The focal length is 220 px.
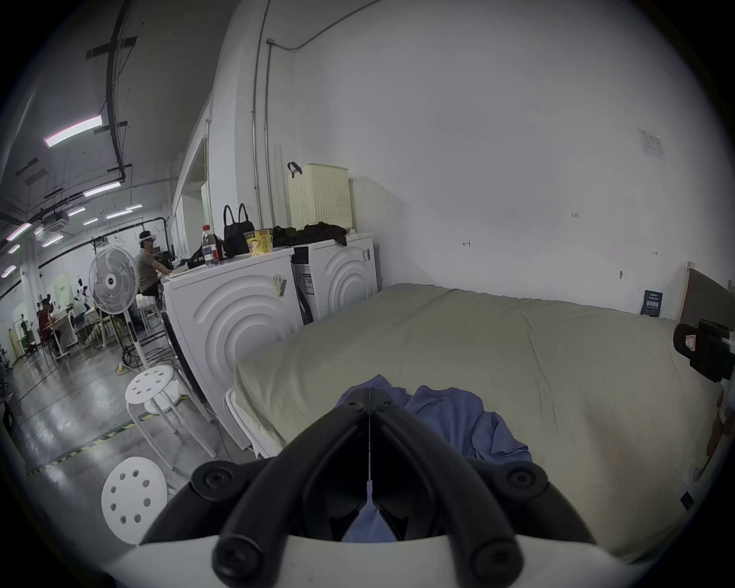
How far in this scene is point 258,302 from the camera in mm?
816

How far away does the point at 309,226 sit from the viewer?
1172mm

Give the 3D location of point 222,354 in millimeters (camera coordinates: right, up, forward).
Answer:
(-555, -228, 697)

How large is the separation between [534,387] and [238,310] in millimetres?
996

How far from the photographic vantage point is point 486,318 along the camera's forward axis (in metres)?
0.813

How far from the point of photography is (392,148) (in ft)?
4.128

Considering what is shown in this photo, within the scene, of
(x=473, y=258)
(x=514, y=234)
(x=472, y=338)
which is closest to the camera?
(x=472, y=338)

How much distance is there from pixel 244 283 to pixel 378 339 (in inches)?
21.72

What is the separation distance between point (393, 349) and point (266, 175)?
5.830 feet

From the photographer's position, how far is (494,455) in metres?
0.279

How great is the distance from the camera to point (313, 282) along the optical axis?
41.02 inches

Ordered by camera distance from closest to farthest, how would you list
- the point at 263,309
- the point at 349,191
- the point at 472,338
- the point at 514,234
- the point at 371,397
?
the point at 371,397 < the point at 472,338 < the point at 263,309 < the point at 514,234 < the point at 349,191

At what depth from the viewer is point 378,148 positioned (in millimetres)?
1315

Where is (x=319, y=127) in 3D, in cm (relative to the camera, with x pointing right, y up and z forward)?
(-42.3, 148.9, 153.2)

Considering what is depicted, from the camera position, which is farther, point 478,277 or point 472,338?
point 478,277

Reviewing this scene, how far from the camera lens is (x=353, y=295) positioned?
1309 millimetres

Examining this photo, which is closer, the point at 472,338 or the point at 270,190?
the point at 472,338

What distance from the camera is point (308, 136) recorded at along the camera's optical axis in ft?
5.401

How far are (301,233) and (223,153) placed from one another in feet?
4.537

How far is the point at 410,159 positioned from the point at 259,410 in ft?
4.933

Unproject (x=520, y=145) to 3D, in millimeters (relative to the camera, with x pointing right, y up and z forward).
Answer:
(829, 809, 801)

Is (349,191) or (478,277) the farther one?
(349,191)

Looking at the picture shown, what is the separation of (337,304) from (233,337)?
0.598 meters
